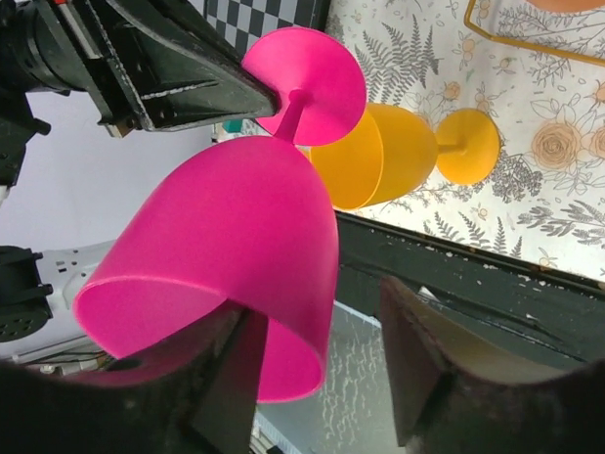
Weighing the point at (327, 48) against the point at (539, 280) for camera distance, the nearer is the point at (327, 48).
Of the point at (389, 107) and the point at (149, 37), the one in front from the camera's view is the point at (149, 37).
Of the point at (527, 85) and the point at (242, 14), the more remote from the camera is the point at (242, 14).
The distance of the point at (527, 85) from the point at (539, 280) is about 17.7 cm.
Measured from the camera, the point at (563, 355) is 36.8 cm away.
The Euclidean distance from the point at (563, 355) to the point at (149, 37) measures 41.2 cm.
